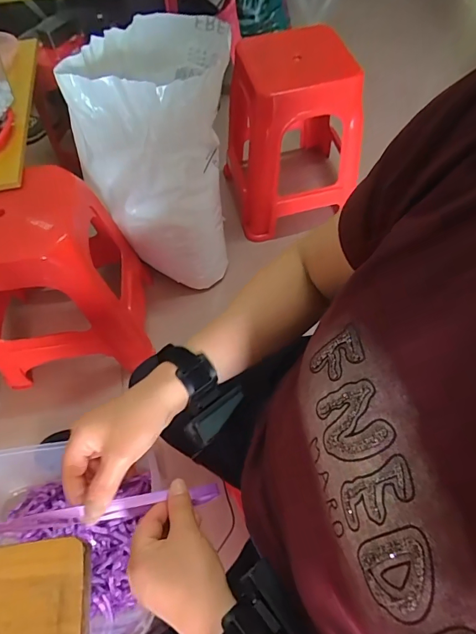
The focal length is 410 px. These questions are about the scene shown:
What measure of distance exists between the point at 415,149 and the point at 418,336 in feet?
0.388

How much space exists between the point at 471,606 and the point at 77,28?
1819 millimetres

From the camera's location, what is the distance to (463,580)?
0.185m

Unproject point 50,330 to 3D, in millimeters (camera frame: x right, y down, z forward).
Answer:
(-548, 40, 1203)

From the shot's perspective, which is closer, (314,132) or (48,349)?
(48,349)

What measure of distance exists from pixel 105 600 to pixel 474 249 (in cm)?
99.3

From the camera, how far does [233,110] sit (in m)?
1.329

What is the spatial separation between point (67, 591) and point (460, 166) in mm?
392

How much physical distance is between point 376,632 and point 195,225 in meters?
1.003

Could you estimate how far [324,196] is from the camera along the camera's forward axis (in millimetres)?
1307

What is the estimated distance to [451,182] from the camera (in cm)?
22.8

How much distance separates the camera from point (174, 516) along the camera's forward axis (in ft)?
1.242

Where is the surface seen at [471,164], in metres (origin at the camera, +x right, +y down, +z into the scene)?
(0.126, -0.082, 0.221)

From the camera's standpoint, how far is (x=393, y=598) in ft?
0.689

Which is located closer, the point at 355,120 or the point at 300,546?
the point at 300,546

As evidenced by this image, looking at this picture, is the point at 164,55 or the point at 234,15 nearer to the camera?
the point at 164,55

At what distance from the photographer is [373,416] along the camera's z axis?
9.33 inches

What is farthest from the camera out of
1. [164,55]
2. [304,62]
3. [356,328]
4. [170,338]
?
[170,338]

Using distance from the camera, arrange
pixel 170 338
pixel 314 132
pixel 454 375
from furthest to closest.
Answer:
pixel 314 132 > pixel 170 338 > pixel 454 375

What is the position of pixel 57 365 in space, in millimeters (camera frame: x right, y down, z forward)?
(-510, 139, 1163)

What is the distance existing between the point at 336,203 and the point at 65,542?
1.248 m

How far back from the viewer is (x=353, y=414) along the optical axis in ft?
0.809

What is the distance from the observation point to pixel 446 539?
0.196m
